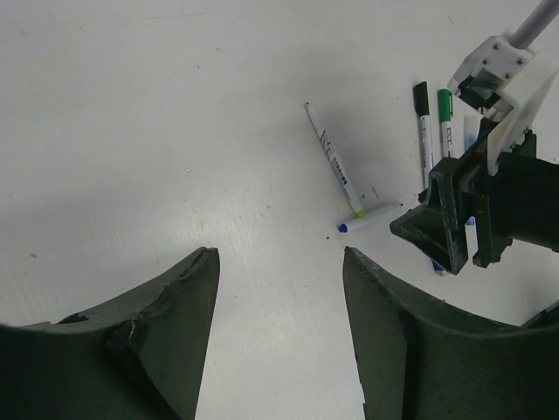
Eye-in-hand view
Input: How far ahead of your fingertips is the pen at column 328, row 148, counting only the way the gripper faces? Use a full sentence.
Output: Depth-wise, along the approach, the pen at column 328, row 148 lies in front of the fingers by 195 millimeters.
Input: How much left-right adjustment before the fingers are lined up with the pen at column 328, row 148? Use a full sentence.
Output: Measured sideways from the fingers, the position of the pen at column 328, row 148 is 48 millimeters right.
